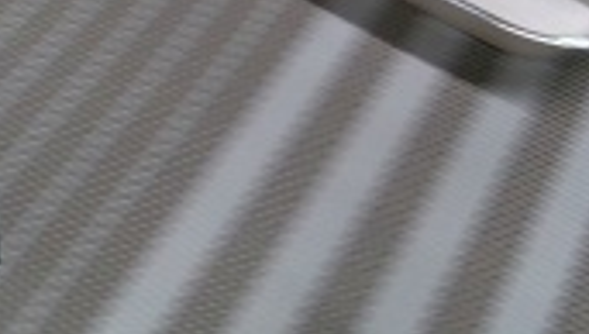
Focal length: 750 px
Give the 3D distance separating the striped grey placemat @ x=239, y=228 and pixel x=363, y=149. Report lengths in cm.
3.4
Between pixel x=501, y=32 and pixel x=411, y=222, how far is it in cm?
4.8
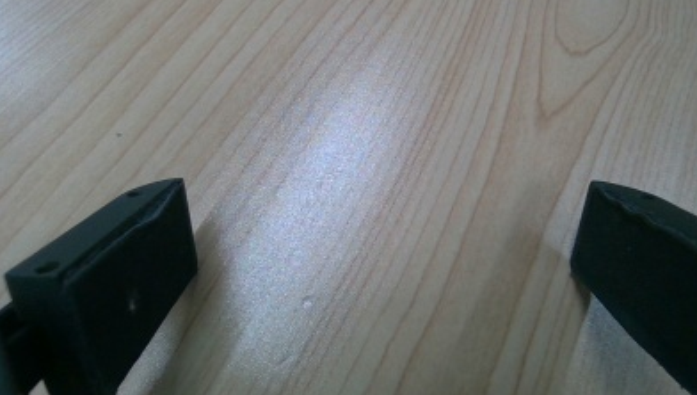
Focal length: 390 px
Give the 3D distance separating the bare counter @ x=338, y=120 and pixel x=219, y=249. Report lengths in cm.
4.8
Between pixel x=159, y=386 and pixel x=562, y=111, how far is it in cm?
12.8
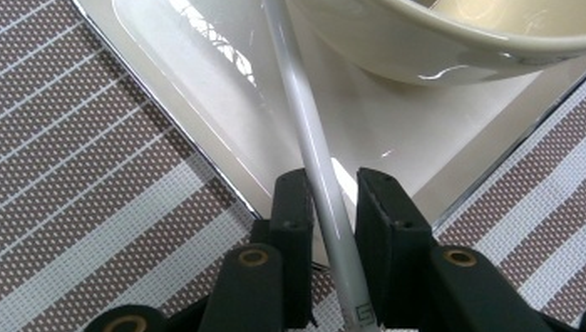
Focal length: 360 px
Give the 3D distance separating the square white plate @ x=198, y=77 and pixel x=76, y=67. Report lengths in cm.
4.3
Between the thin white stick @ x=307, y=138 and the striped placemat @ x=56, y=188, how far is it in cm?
8.9
